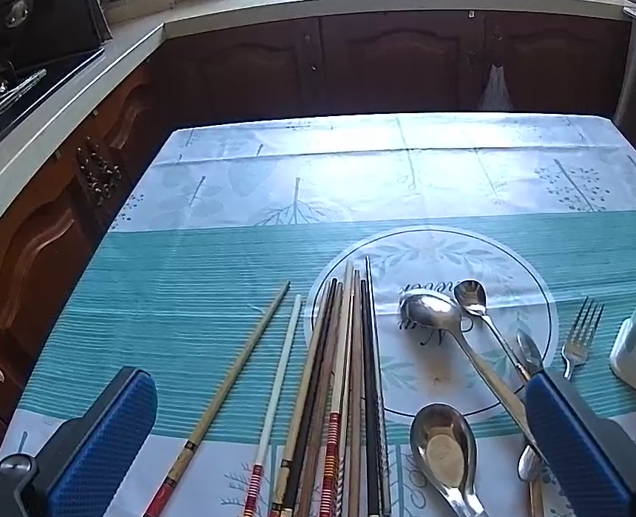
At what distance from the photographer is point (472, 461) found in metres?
0.298

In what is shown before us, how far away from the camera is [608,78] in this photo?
1.101 m

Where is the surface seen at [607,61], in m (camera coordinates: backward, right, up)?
(-1.066, 0.856, 0.581)

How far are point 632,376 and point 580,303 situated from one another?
4.19 inches

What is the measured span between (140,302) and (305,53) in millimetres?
926

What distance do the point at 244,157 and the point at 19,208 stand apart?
1.174ft

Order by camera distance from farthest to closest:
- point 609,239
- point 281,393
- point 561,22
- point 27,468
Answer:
1. point 561,22
2. point 609,239
3. point 281,393
4. point 27,468

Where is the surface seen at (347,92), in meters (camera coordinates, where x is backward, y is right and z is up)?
(-1.231, 0.079, 0.467)

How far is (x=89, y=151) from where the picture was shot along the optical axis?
2.587ft

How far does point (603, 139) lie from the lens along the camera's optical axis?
2.085ft

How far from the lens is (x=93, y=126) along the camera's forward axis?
0.802 metres

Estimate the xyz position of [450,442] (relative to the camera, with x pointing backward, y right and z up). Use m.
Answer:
(-0.315, 0.097, -0.140)

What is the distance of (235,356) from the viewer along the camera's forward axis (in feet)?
1.325

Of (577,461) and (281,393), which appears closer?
(577,461)

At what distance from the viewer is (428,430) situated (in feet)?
1.066

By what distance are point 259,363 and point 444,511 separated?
20.1 cm

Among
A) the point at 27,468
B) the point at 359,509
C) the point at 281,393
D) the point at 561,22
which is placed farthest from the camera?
the point at 561,22

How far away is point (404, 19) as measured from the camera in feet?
3.553

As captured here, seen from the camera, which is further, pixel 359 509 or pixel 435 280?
pixel 435 280

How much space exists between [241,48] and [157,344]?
0.974 meters

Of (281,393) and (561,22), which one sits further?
(561,22)

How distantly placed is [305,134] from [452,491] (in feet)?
1.871

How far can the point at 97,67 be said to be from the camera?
0.800 m
